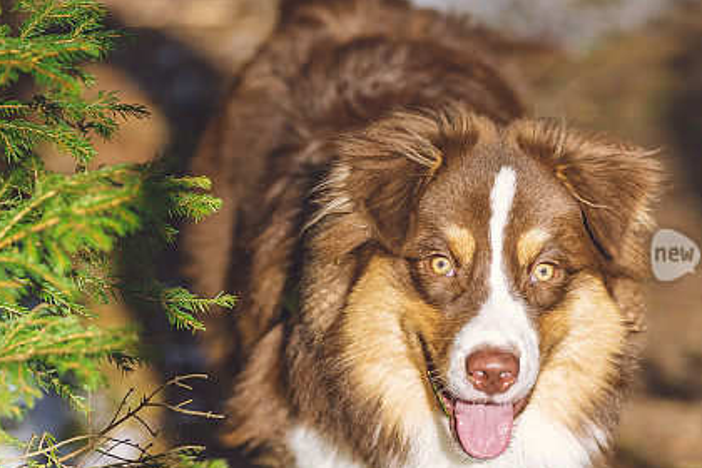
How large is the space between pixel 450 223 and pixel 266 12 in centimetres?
561

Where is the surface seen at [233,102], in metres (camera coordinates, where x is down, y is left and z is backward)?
(-0.51, 0.45, -4.43)

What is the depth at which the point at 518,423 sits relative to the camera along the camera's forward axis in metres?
3.20

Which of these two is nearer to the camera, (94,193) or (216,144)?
(94,193)

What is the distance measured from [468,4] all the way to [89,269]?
6.46m

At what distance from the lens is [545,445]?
324 cm

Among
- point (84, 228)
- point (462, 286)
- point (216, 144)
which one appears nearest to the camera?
point (84, 228)

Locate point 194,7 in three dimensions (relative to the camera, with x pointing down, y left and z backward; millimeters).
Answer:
(-1654, 1142, -8401)

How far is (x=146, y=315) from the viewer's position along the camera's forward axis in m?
5.46

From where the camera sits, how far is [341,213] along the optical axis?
320 centimetres

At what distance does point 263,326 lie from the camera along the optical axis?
3582 mm

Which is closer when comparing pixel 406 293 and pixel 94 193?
pixel 94 193

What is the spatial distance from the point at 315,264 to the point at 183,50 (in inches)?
195

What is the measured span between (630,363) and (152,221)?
1537 mm

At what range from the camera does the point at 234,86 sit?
14.9 ft

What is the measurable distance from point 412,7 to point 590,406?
6.47ft

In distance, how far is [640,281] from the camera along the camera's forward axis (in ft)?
11.0

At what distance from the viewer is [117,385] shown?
16.7 feet

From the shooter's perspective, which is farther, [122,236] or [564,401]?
[564,401]

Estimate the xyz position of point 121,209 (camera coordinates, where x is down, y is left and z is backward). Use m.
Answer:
(-0.05, 0.46, -2.27)

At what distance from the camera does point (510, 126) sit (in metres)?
3.29

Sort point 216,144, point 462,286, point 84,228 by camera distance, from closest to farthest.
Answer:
point 84,228 < point 462,286 < point 216,144

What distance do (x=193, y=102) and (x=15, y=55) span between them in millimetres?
4982
